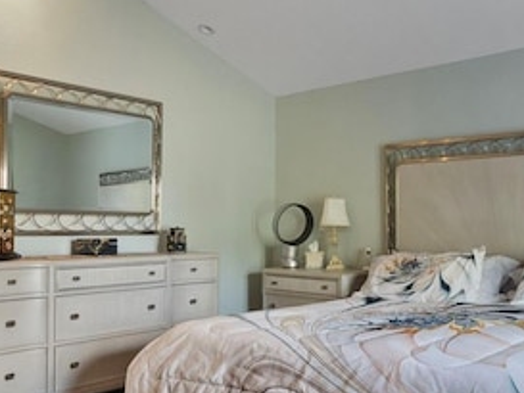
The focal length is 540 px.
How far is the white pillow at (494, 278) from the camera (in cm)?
327.0
